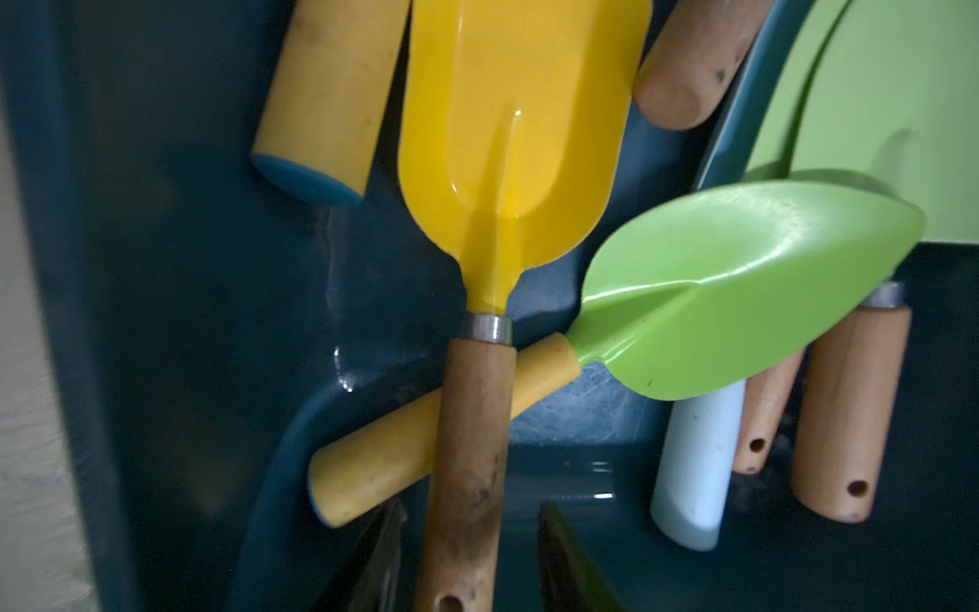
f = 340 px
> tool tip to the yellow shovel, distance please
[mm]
114
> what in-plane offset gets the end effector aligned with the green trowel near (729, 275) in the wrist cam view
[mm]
right 92 / up 39
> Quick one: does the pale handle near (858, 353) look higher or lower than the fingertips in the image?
higher
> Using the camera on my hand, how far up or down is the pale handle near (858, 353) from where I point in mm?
up 16
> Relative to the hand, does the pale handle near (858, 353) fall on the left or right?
right
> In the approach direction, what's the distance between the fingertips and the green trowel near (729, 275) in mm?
51
